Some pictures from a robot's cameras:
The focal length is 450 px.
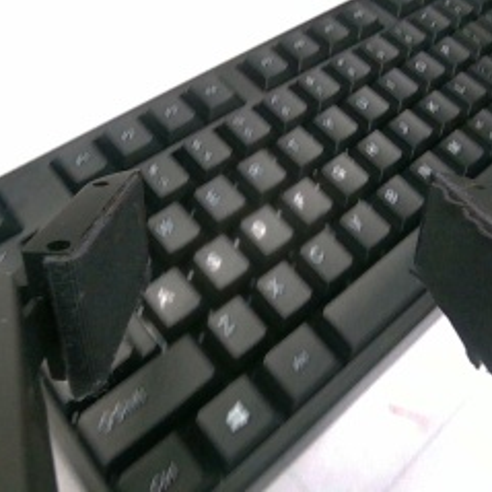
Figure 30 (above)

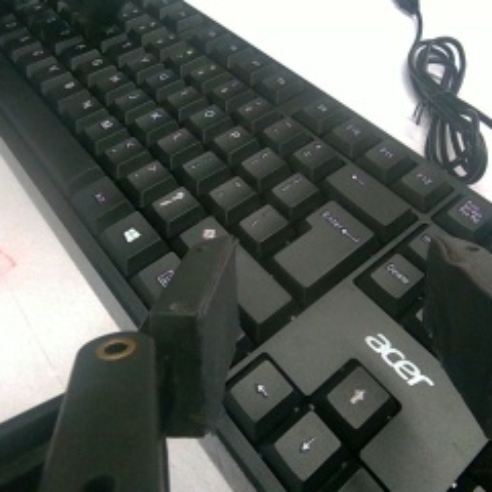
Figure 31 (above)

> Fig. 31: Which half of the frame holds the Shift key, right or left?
right
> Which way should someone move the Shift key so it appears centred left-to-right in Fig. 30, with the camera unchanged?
right
